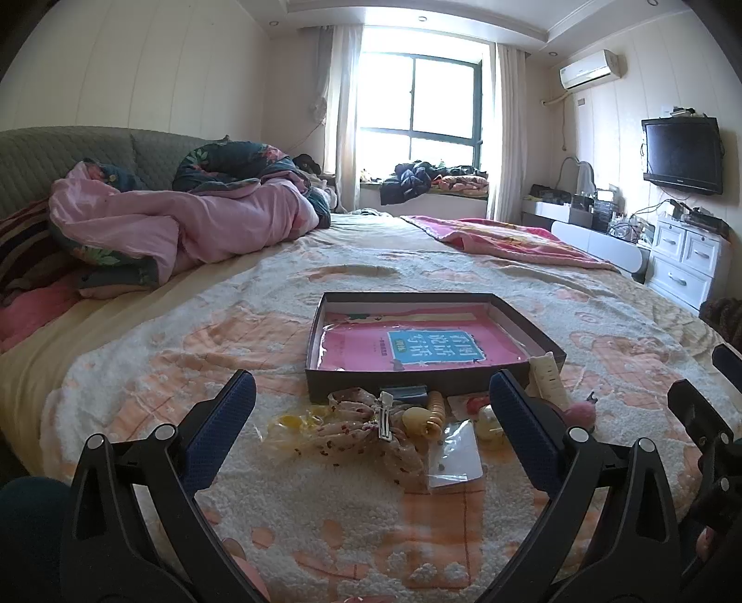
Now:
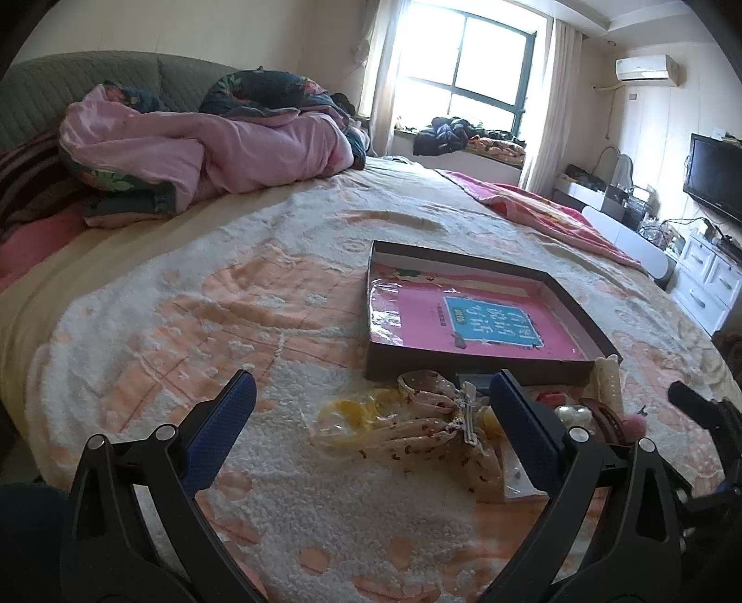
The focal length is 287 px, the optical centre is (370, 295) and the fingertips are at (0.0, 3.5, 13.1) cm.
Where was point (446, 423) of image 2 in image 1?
[362, 423]
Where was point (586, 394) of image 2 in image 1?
[529, 393]
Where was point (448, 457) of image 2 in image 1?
[367, 451]
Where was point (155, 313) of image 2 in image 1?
[146, 365]
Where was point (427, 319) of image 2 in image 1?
[369, 351]
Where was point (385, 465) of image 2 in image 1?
[318, 462]
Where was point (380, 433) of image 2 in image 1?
[310, 434]
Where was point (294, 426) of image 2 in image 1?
[250, 438]
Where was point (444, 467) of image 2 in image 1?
[368, 462]
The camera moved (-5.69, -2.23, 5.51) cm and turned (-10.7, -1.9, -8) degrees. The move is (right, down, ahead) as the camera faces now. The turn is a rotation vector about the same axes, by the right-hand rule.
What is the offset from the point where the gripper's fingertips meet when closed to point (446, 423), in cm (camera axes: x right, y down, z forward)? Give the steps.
In image 1: (362, 423)
Lens distortion: too large to triangulate
Depth ≈ 16.2 cm
Right of the camera ≈ 4.8 cm
Down from the camera ≈ 8.0 cm
From the fingertips = (right, down, depth) - fingertips = (4.8, 8.0, 16.2) - (0.0, 3.5, 13.1) = (4.8, 4.5, 3.1) cm
Would closing now pinch that exact spot? no
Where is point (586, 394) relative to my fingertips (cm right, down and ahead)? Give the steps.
In image 1: (529, 393)
Lens distortion: too large to triangulate
Depth ≈ 22.2 cm
Right of the camera ≈ 22.6 cm
Down from the camera ≈ 10.3 cm
From the fingertips = (right, down, depth) - fingertips = (22.6, 10.3, 22.2) - (0.0, 3.5, 13.1) = (22.6, 6.8, 9.1) cm
Would closing now pinch that exact spot? no
